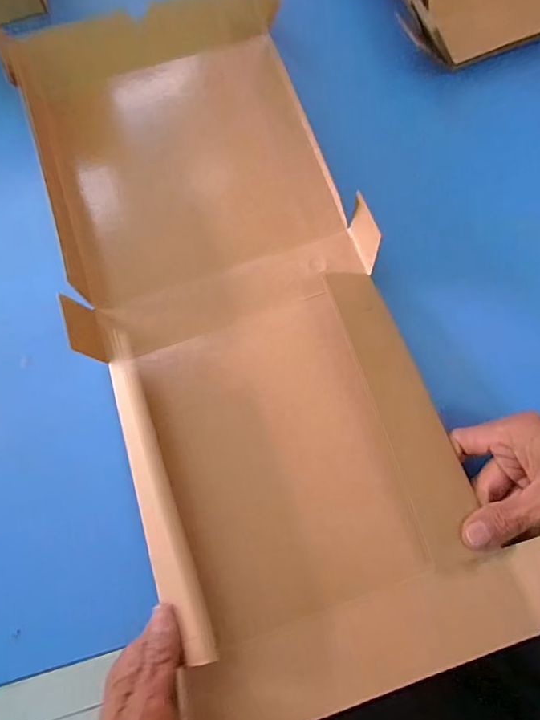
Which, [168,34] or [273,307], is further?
[168,34]

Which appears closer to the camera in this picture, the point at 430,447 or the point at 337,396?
the point at 430,447

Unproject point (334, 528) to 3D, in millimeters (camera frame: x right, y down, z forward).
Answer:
(44, 113, 310)

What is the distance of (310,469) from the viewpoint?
1.087 feet

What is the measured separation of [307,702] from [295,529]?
0.319 ft

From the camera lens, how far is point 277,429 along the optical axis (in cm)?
34.6

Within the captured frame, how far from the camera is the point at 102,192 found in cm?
42.0

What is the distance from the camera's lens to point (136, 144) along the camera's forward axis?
0.45 metres

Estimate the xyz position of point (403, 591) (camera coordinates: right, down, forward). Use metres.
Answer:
(0.083, 0.144, 0.285)

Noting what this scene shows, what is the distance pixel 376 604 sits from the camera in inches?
11.22

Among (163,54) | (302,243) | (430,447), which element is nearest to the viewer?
(430,447)

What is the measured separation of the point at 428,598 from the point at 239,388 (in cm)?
18.9

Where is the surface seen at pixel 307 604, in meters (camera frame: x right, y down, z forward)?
(0.025, 0.155, 0.293)

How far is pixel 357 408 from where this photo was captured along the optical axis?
34.6cm

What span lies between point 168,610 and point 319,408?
0.544 ft

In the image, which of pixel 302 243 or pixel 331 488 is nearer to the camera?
pixel 331 488

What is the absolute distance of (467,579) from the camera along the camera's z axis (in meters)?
0.29

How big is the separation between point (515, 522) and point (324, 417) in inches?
5.49

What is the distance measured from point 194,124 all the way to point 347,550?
39.3cm

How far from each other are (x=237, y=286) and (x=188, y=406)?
0.11 metres

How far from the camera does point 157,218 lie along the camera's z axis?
417 mm

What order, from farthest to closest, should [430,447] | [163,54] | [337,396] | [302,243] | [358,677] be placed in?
1. [163,54]
2. [302,243]
3. [337,396]
4. [430,447]
5. [358,677]

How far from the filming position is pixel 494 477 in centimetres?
31.1
